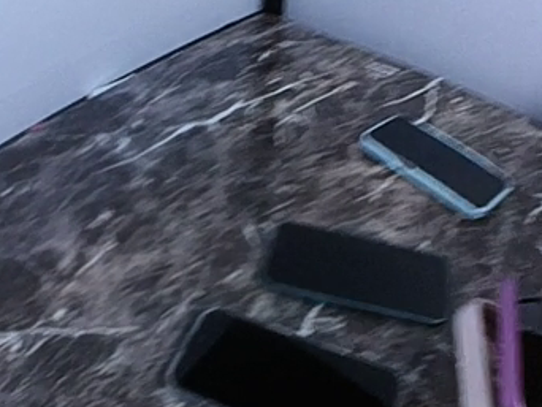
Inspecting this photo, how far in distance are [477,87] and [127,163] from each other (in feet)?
1.670

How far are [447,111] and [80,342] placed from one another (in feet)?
1.584

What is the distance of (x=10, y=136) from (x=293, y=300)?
382 mm

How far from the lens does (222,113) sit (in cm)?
59.0

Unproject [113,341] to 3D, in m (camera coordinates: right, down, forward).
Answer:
(-0.113, 0.098, 0.369)

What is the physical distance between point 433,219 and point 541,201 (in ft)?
0.439

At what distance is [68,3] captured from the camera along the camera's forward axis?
55.9 cm

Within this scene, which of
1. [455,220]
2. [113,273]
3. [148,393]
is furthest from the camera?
[455,220]

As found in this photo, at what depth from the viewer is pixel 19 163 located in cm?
51.1

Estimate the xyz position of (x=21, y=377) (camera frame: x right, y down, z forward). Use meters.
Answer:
(-0.174, 0.121, 0.339)

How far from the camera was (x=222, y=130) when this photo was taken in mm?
568

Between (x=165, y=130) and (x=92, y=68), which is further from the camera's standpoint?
(x=92, y=68)

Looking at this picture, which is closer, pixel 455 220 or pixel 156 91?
pixel 455 220

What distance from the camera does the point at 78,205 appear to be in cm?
47.1

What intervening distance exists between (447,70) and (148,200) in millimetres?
503

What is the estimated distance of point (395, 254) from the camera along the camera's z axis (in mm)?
440

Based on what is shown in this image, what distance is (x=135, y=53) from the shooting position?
68.0 centimetres

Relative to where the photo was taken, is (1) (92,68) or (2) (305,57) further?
(2) (305,57)

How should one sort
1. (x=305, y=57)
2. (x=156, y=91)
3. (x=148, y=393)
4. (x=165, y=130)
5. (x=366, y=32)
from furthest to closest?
(x=366, y=32) → (x=305, y=57) → (x=156, y=91) → (x=165, y=130) → (x=148, y=393)

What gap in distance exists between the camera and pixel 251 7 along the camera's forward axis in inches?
33.05

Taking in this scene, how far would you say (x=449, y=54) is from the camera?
74.3cm

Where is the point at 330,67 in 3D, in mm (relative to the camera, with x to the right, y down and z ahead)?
(77, -176, 687)

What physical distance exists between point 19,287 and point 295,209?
0.245 metres
